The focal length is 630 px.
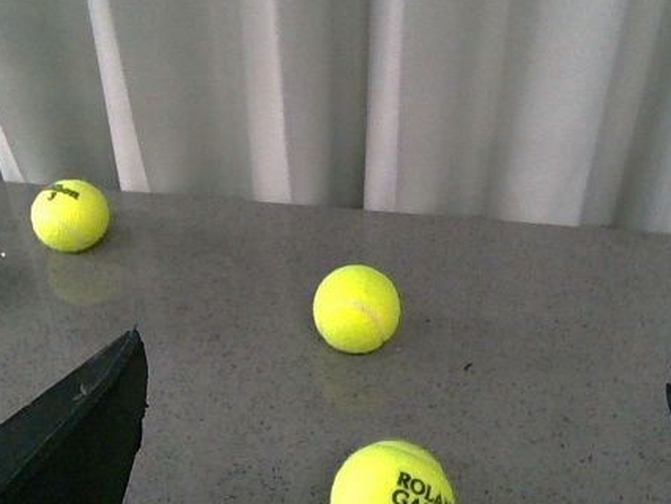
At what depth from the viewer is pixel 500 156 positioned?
0.67 meters

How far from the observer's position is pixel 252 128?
0.67 meters

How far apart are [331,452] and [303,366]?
8.3 cm

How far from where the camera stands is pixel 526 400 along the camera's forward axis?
45.9 centimetres

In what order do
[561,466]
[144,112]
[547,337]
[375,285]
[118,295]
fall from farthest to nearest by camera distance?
[144,112], [118,295], [547,337], [375,285], [561,466]

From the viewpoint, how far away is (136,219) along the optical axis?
665mm

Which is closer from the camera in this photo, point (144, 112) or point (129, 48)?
point (129, 48)

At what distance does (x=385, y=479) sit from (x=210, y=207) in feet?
1.42

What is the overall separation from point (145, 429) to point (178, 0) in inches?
16.10

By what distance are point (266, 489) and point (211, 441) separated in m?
0.05

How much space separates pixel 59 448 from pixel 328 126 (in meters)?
0.60

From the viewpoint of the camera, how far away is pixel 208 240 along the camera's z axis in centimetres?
63.2

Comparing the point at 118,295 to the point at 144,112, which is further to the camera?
the point at 144,112

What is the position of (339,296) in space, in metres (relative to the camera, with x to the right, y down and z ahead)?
(0.003, 0.033, 0.469)

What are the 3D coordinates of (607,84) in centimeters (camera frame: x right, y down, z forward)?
(25.5, -15.7, 57.3)

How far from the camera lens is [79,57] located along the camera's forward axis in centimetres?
66.2

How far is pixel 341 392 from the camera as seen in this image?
464 mm

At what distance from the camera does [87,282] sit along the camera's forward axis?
22.62 inches

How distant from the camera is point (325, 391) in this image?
46.5 centimetres

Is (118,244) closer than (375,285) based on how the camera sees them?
No

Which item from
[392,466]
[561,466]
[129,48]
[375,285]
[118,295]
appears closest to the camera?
[392,466]

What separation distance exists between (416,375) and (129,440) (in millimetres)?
401

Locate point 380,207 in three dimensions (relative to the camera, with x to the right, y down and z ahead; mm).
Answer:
(50, -50, 690)
